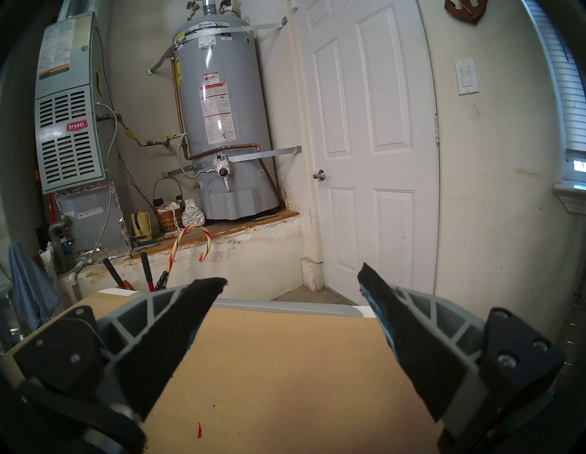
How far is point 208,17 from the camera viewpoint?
1.256 m

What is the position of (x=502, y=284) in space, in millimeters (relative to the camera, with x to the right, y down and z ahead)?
(729, 215, 632)

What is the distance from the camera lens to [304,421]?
16.2 centimetres

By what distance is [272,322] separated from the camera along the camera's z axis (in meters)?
0.289

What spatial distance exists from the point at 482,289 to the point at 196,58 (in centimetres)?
197.1

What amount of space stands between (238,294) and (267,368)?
54.10 inches

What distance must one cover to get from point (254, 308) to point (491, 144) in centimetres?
82.0

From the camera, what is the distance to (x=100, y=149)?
1.008 m

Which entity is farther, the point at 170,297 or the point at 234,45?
the point at 234,45

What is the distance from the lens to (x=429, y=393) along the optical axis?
0.061 metres

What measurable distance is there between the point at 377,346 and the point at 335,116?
1.216 m

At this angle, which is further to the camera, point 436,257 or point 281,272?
point 281,272

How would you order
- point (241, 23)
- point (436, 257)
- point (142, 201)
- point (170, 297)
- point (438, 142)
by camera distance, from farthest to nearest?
1. point (142, 201)
2. point (241, 23)
3. point (436, 257)
4. point (438, 142)
5. point (170, 297)

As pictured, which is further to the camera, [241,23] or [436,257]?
[241,23]

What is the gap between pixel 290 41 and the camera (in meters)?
1.305

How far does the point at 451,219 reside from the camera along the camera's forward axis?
0.774m

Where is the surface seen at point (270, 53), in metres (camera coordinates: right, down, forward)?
(-0.144, -1.239, 1.509)

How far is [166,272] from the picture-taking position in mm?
1025

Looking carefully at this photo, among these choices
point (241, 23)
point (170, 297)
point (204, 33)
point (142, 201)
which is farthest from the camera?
point (142, 201)

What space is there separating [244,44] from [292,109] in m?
0.594

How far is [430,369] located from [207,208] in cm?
168.5

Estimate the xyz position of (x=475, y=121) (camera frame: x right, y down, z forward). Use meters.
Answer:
(0.596, -0.321, 0.608)

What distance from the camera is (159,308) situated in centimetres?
7.5
